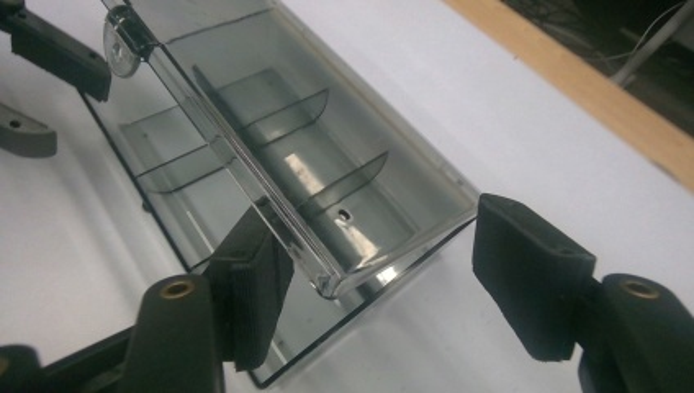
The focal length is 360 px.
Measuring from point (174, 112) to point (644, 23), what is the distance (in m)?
1.78

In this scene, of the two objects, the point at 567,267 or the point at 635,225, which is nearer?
the point at 567,267

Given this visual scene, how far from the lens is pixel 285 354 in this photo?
0.547ft

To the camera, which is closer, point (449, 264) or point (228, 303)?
point (228, 303)

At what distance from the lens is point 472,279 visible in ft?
0.67

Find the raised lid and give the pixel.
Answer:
(244, 164)

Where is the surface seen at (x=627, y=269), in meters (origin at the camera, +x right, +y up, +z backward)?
(0.177, -0.046, -0.223)

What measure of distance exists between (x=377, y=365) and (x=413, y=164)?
0.10 m

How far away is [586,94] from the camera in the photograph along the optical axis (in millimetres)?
339

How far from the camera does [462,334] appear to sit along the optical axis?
0.611ft

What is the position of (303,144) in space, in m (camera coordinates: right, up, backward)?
(-0.028, 0.033, -0.231)

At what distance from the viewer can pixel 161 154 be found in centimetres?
21.2

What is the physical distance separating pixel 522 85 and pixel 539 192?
0.353 ft

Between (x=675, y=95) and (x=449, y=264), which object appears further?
(x=675, y=95)

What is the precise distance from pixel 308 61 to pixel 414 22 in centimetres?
14.9

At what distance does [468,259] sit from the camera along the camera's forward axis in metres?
0.21

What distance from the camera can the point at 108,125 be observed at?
219 millimetres

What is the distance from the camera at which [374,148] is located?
215 millimetres
